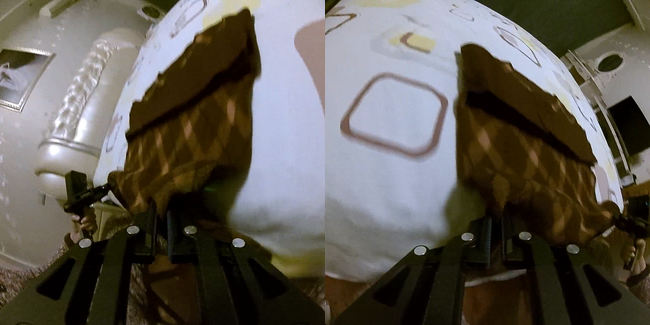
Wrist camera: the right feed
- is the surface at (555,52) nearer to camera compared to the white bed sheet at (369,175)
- nope
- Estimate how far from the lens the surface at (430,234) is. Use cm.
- 11.0 cm.
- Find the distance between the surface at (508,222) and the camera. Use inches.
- Its depth is about 3.5 in.
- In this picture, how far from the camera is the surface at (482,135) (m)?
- I'd say 0.168 m.
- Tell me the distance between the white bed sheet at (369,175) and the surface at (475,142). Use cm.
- 10.8 cm or so.
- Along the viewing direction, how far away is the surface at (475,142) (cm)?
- About 16.0 cm from the camera.
